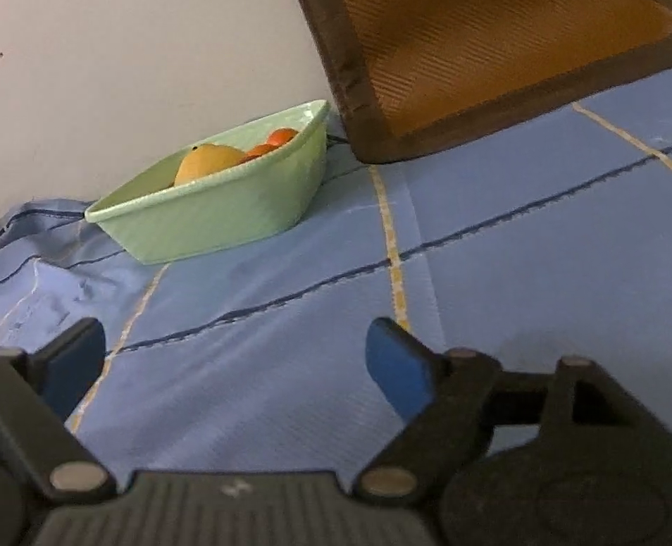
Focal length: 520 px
spatial distance the spot at pixel column 537, row 391 to the spot at pixel column 461, row 46 (cm)	42.9
depth order the spot at pixel column 641, row 297 vs the spot at pixel column 641, row 204 - farther	spot at pixel column 641, row 204
the spot at pixel column 475, row 369 vs the spot at pixel column 59, row 93 nearer camera	spot at pixel column 475, row 369
farther from camera (the spot at pixel column 461, row 46 vs the spot at pixel column 537, row 391)	spot at pixel column 461, row 46
